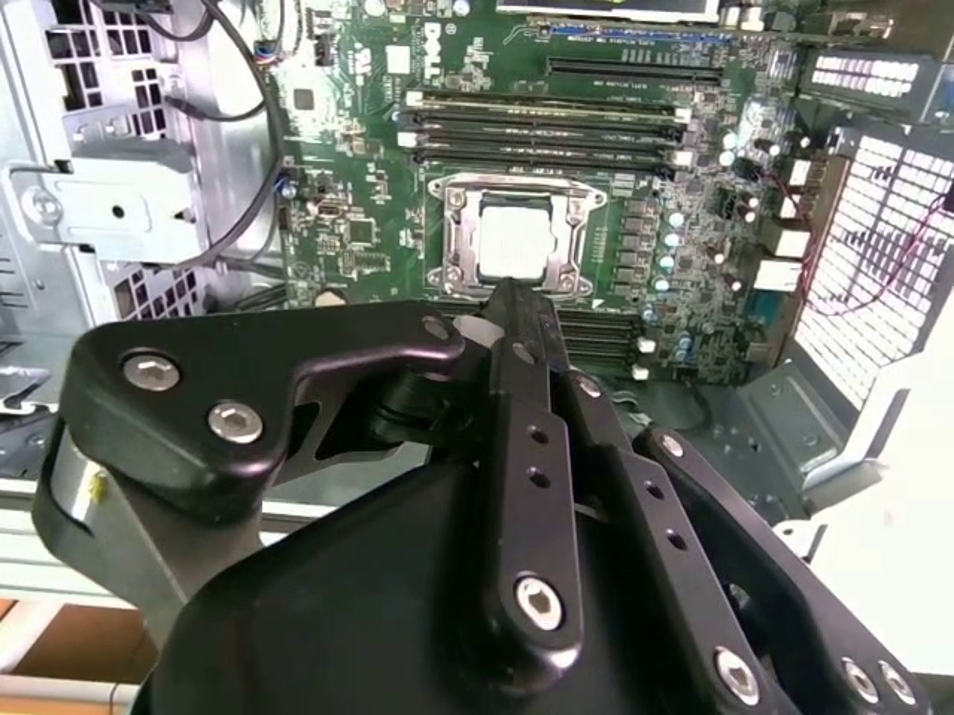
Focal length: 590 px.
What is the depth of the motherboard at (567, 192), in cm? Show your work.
Physical size ~ 29.0 cm
Opposite edges: (279, 192), (777, 192)
Size in pixels = 777 - 279 = 498 px
Depth = focal length * physical size / size in pixels = 590 * 29.0 / 498 = 34.4 cm
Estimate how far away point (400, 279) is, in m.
0.38
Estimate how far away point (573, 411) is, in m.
0.12
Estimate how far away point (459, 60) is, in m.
0.31
